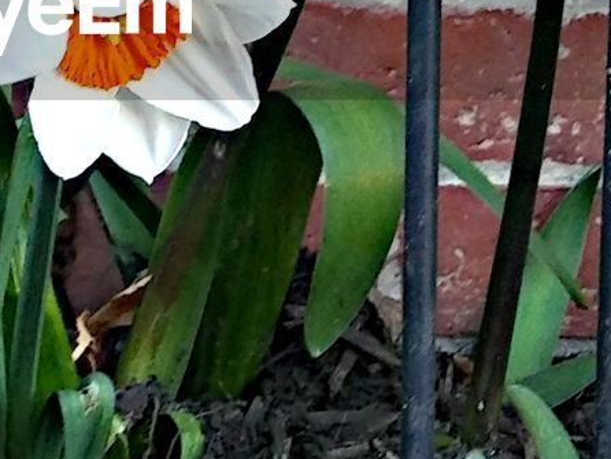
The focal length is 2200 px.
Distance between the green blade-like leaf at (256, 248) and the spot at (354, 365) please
It's about 6.3 cm.

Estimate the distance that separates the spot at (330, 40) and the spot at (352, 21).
That's roughly 0.9 cm.

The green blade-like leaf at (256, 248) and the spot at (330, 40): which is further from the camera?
The spot at (330, 40) sits farther back.

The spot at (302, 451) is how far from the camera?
It's about 59.5 cm away.

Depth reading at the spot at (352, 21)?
69.4 cm or so.

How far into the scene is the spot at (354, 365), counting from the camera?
Maybe 63.8 cm.

